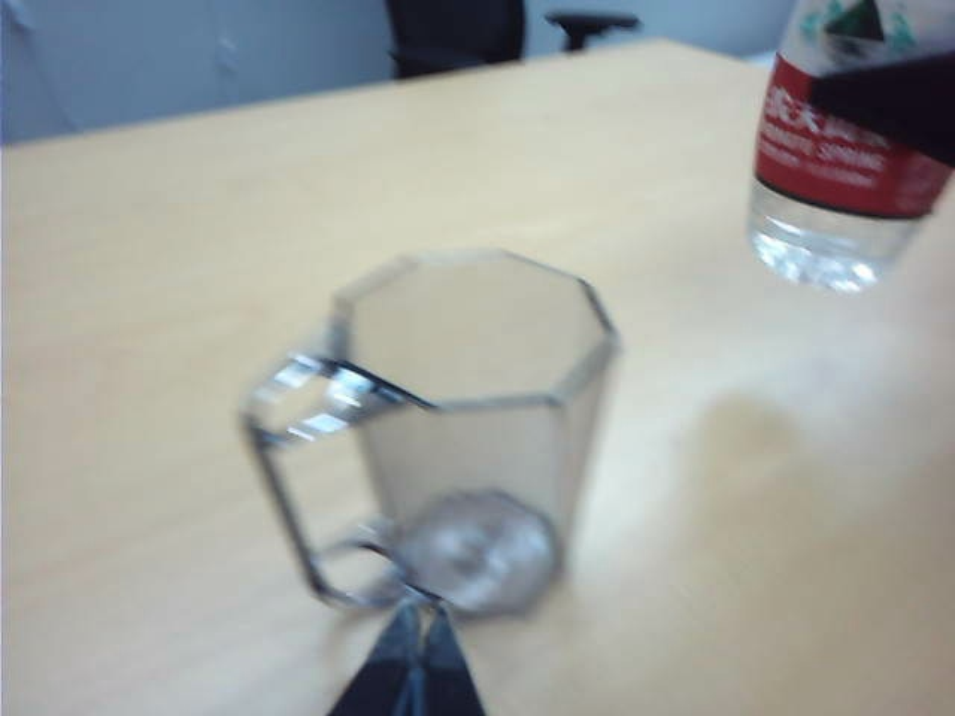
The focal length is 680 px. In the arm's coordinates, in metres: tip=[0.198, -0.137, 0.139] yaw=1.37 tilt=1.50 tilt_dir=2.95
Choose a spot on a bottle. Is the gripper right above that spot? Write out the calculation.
Bottle: pixel (843, 194)
Spot straight below the gripper: below the picture
Error right in the picture ≈ 0.147 m
Error up in the picture ≈ 0.210 m
Picture right, in the arm's axes = (cos(yaw), sin(yaw)) = (cos(1.37), sin(1.37)) = (0.199, 0.980)
Picture up, in the arm's axes = (-sin(yaw), cos(yaw)) = (-0.980, 0.199)
Move = error right · picture right + error up · picture up = 0.147 · (0.199, 0.980) + 0.210 · (-0.980, 0.199) = (-0.177, 0.186) m
Target = tip + move = (0.198, -0.137) + (-0.177, 0.186) = (0.021, 0.049) m
Length of the move = √((-0.177)² + 0.186²) = 0.257 m
Lined up (within 0.02 m)? 0.257 ≥ 0.02, so no
